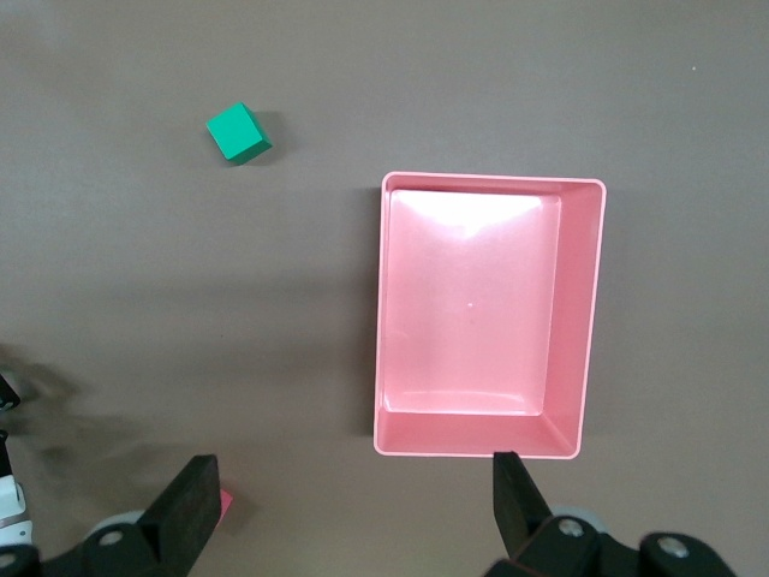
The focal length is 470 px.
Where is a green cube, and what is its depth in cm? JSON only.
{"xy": [238, 135], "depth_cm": 53.3}
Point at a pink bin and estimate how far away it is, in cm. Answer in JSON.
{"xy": [489, 257], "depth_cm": 60.3}
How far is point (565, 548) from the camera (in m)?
0.097
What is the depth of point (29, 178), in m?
0.586
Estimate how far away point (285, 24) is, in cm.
56.1
